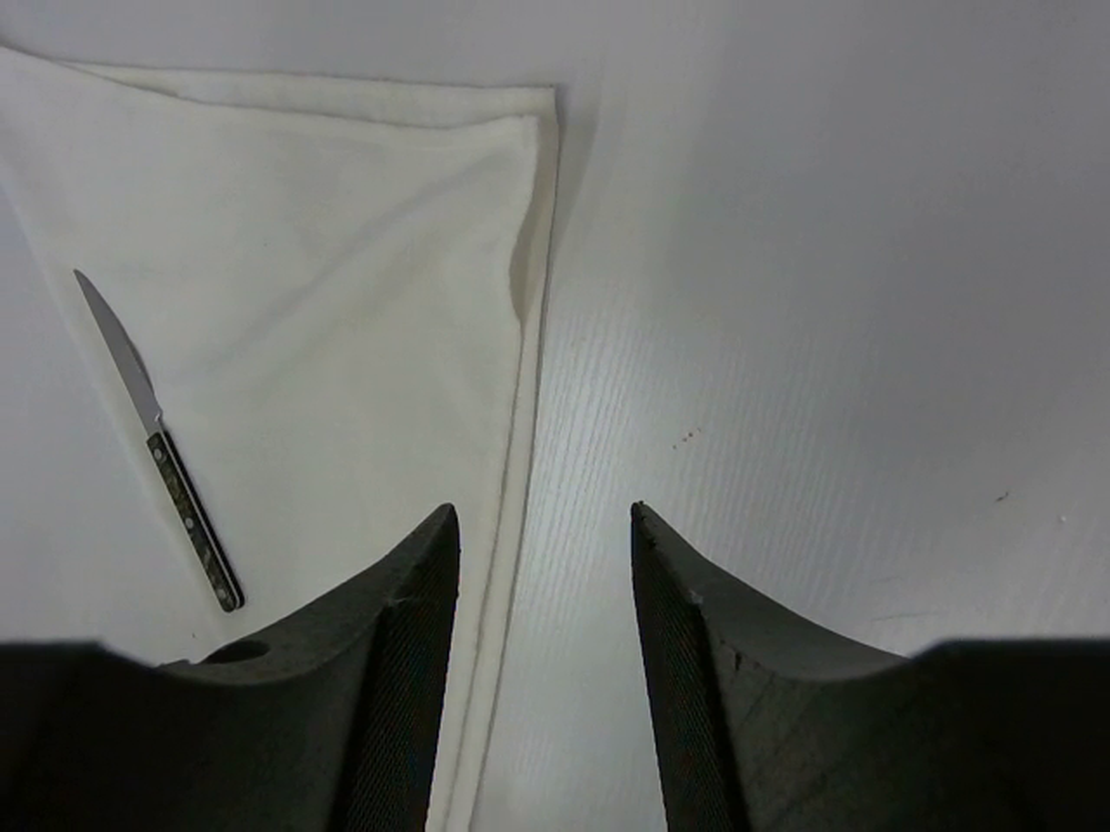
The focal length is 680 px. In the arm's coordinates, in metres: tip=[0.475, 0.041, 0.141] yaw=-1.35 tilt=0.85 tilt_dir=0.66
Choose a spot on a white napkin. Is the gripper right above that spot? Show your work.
White napkin: at (314, 252)
Spot straight below the gripper: (688, 437)
Offset right in the image ≈ -0.186 m
Offset up in the image ≈ 0.081 m
Image right, in the arm's axes = (cos(yaw), sin(yaw)) = (cos(-1.35), sin(-1.35)) = (0.219, -0.976)
Image up, in the arm's axes = (-sin(yaw), cos(yaw)) = (0.976, 0.219)
Move = offset right × image right + offset up × image up = -0.186 × (0.219, -0.976) + 0.081 × (0.976, 0.219) = (0.038, 0.199) m
Goal = tip + move = (0.475, 0.041) + (0.038, 0.199) = (0.513, 0.240) m
Length of the move = √(0.038² + 0.199²) = 0.203 m
Lined up (within 0.02 m)? 0.203 ≥ 0.02, so no
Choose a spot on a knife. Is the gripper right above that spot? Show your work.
Knife: at (132, 371)
Spot straight below the gripper: (688, 437)
Offset right in the image ≈ -0.342 m
Offset up in the image ≈ 0.020 m
Image right, in the arm's axes = (cos(yaw), sin(yaw)) = (cos(-1.35), sin(-1.35)) = (0.219, -0.976)
Image up, in the arm's axes = (-sin(yaw), cos(yaw)) = (0.976, 0.219)
Move = offset right × image right + offset up × image up = -0.342 × (0.219, -0.976) + 0.020 × (0.976, 0.219) = (-0.055, 0.338) m
Goal = tip + move = (0.475, 0.041) + (-0.055, 0.338) = (0.420, 0.379) m
Length of the move = √((-0.055)² + 0.338²) = 0.342 m
Lined up (within 0.02 m)? 0.342 ≥ 0.02, so no
